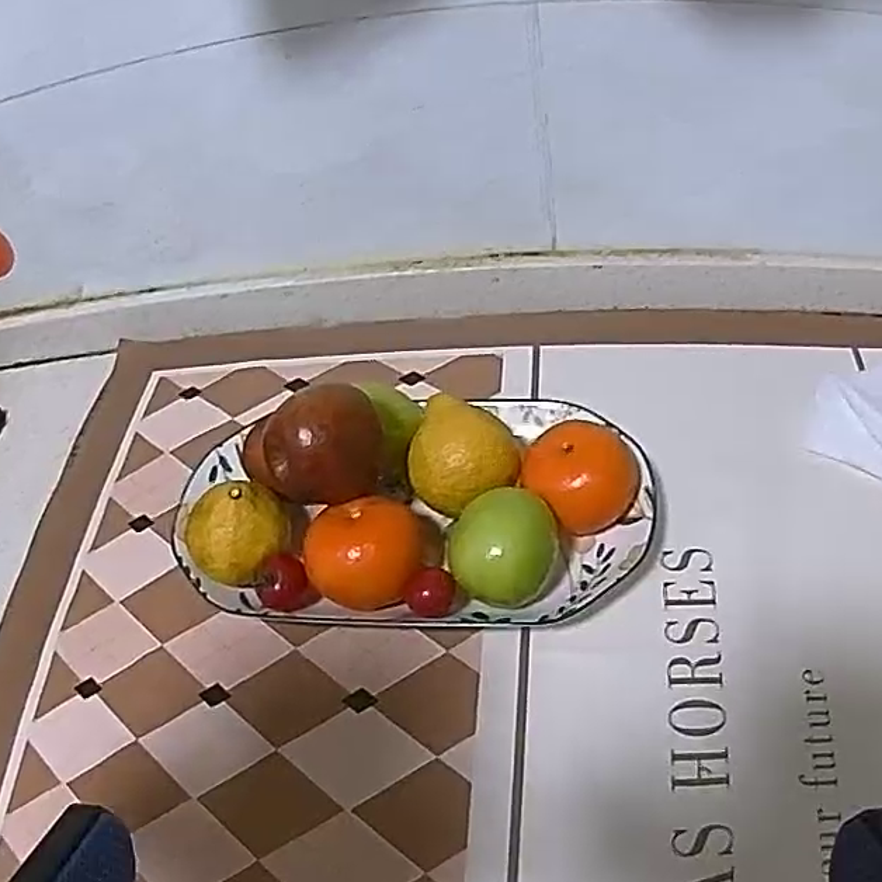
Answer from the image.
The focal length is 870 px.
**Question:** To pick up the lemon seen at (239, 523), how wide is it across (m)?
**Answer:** 0.057 m

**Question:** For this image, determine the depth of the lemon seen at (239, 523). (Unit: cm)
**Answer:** 45.3 cm

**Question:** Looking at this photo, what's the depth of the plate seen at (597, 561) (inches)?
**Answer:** 18.5 in

